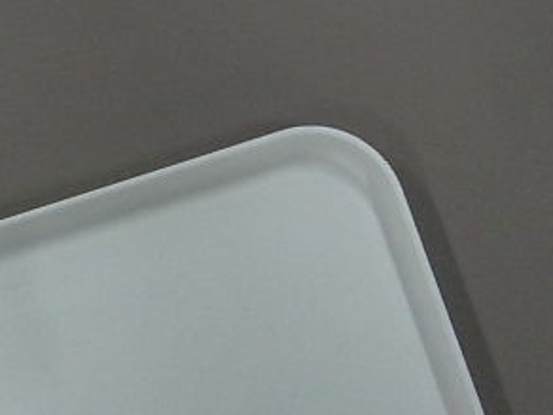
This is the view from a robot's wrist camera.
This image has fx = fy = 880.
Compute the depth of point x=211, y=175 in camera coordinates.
around 0.33 m
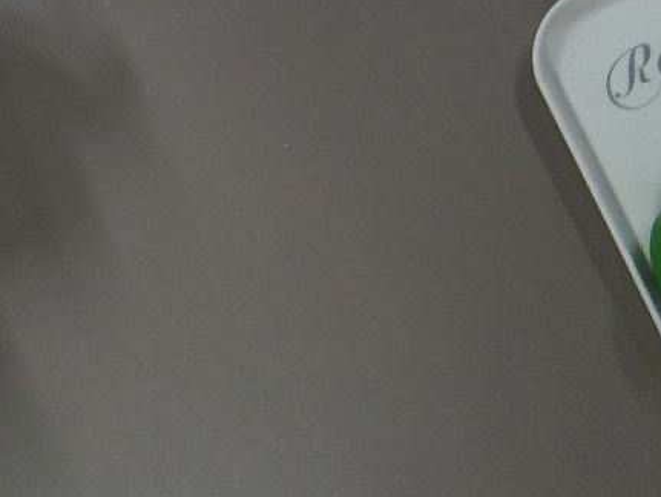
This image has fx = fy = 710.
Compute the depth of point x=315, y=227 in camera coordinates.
around 0.36 m
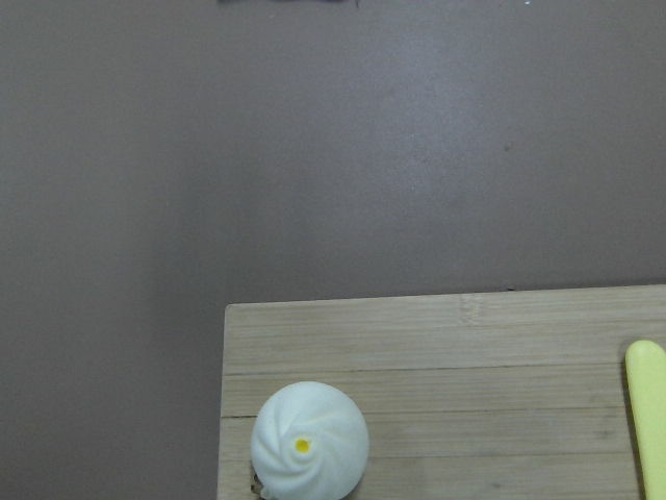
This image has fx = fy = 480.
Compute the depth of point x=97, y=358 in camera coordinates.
around 0.30 m
